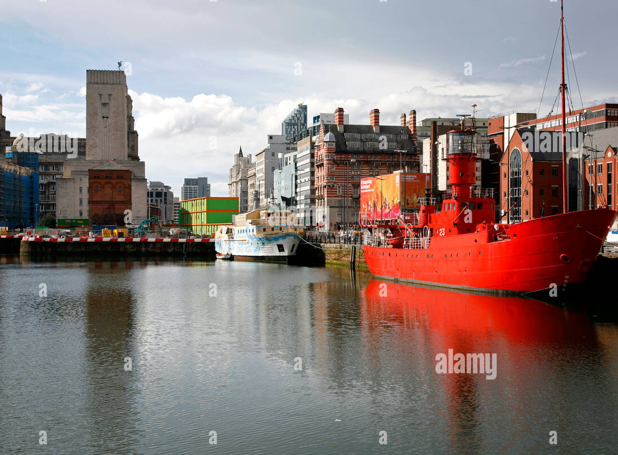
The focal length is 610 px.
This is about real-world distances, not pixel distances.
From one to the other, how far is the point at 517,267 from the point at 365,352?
1841cm

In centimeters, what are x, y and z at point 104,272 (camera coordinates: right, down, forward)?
(-2635, 573, 7744)

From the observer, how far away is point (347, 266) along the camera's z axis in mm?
76613

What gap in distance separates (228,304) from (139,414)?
25.7m

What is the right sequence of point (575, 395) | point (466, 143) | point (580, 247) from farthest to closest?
1. point (466, 143)
2. point (580, 247)
3. point (575, 395)

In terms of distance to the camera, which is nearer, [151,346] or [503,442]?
[503,442]

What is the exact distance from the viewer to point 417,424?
61.6 feet

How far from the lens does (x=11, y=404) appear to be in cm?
2071

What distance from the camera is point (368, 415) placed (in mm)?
19507

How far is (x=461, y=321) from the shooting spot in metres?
35.6

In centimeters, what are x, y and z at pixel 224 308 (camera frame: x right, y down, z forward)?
(-609, 581, 4333)

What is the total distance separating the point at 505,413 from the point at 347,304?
81.4ft

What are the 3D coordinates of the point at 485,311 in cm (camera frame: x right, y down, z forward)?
(1126, 536, 3888)

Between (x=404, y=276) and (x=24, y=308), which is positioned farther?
(x=404, y=276)

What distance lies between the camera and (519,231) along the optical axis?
1608 inches

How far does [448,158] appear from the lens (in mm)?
53548

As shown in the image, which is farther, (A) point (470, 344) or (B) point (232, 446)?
(A) point (470, 344)

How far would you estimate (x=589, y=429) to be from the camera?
1832 cm

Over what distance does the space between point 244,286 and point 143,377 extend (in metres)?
33.4

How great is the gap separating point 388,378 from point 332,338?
27.6 ft

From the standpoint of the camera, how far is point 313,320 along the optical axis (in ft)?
123

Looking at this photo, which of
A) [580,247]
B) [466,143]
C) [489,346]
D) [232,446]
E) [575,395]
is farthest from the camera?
[466,143]

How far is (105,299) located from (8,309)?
25.6 ft
